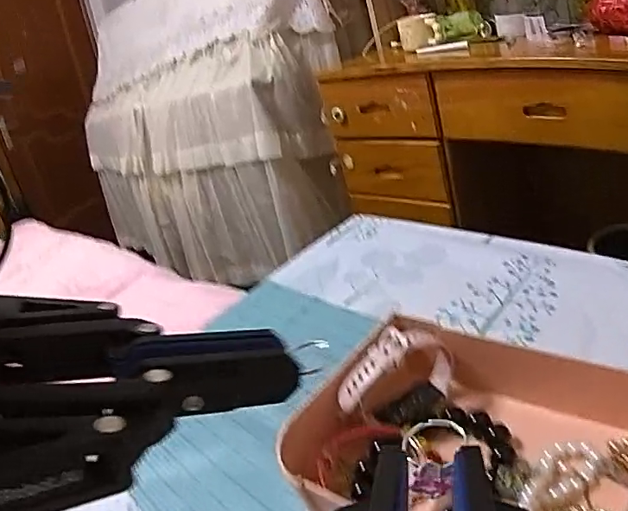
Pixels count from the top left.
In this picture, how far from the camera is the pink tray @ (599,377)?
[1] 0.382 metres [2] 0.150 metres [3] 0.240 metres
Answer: 3
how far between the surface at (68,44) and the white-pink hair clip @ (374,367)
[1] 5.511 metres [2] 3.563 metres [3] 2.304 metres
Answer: 2
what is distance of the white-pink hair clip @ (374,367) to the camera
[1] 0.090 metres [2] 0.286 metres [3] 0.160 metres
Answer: 2
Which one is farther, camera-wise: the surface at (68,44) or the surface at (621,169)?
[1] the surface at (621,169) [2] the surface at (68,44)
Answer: 2
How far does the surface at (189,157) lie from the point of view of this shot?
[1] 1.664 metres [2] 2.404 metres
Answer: 1
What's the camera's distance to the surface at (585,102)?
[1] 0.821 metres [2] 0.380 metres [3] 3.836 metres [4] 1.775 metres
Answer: 1
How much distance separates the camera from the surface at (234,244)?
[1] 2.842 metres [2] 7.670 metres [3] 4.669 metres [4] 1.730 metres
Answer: 4
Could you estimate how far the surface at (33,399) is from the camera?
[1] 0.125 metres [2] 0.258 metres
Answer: 1
